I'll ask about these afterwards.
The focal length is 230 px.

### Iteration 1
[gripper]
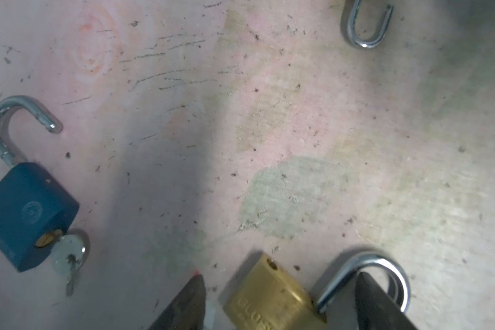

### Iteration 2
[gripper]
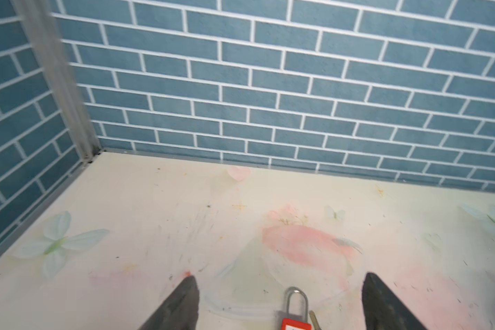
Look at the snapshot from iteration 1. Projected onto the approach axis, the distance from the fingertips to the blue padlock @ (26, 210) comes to 3 centimeters.
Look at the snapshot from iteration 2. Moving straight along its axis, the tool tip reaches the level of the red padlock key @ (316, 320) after 13 centimeters.
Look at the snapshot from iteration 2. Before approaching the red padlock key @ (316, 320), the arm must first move 6 centimeters to the right and 26 centimeters down.
